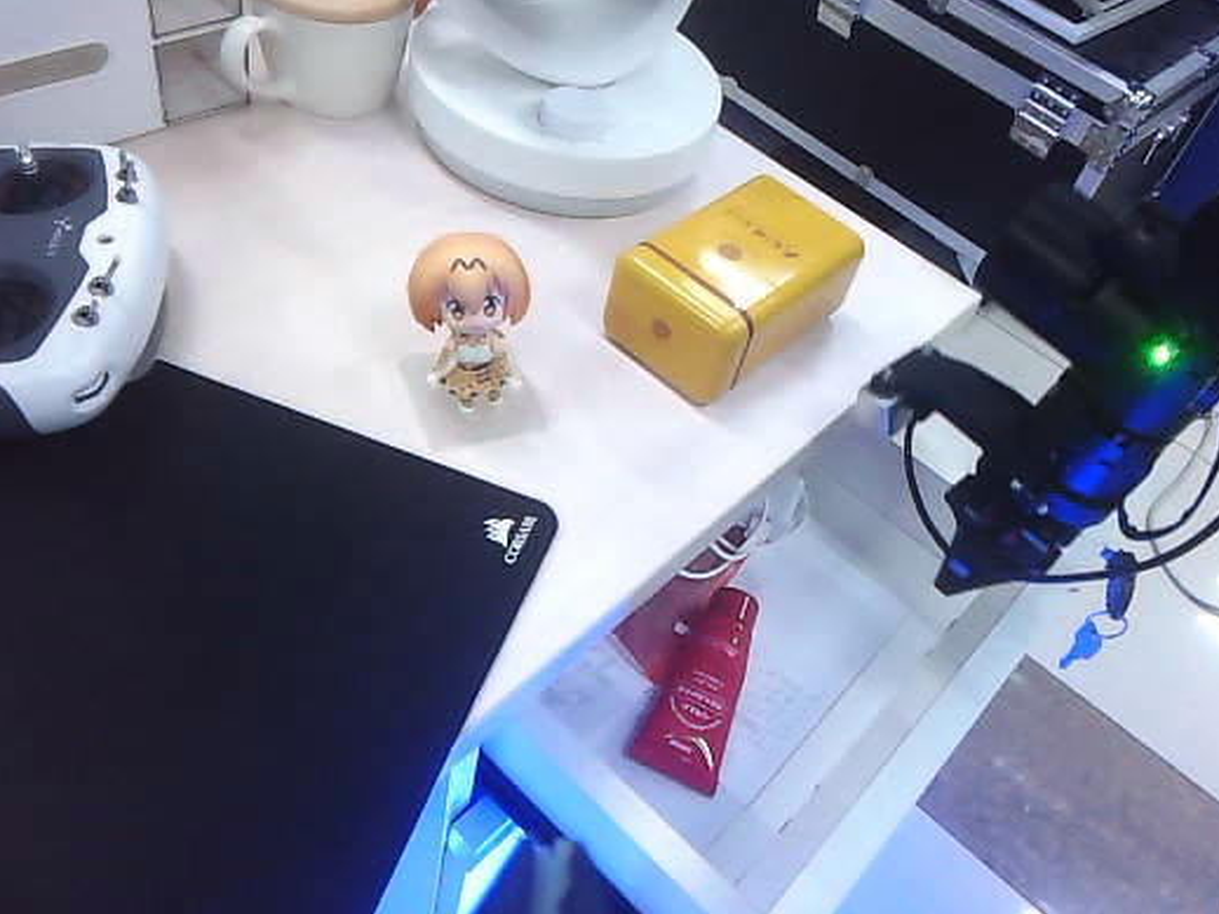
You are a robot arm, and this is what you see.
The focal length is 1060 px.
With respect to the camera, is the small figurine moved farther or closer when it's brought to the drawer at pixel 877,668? farther
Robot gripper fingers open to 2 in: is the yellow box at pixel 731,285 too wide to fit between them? yes
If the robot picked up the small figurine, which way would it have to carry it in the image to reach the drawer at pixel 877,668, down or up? down
